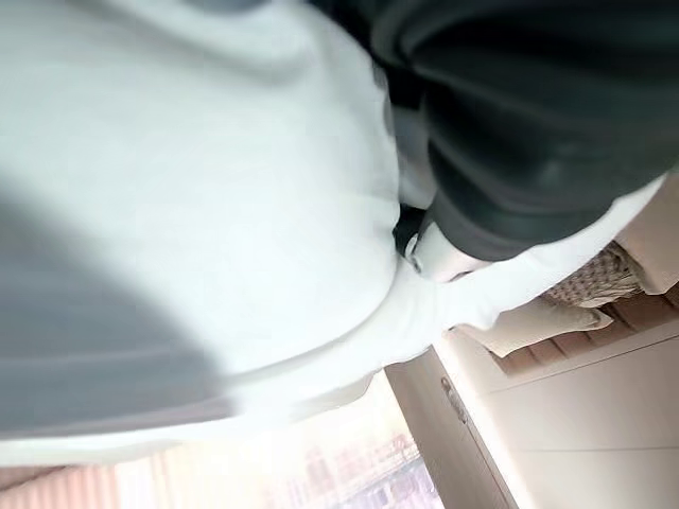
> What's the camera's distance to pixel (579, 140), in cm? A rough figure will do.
The depth is 6 centimeters.
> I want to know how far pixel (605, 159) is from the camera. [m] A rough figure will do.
Maybe 0.07 meters.
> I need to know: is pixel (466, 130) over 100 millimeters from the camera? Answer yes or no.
No
